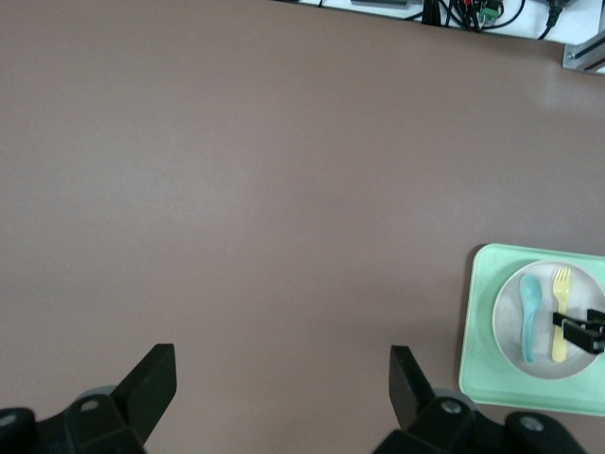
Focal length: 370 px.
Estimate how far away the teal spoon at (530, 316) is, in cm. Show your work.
Actual span ≈ 14.5 cm
Edge pixels: (530, 274), (530, 363)
Span in pixels = 363 - 274 = 89 px
Distance = focal length · actual span / span in pixels = 370 · 14.5 / 89 = 60.3 cm
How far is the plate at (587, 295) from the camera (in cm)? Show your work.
Actual span ≈ 19.3 cm
Edge pixels: (537, 376), (558, 261)
Span in pixels = √((558 - 537)² + (376 - 261)²) = 117 px
Distance = focal length · actual span / span in pixels = 370 · 19.3 / 117 = 61.0 cm
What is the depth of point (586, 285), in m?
0.609
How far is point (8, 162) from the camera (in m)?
0.583
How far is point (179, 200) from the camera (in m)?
0.595
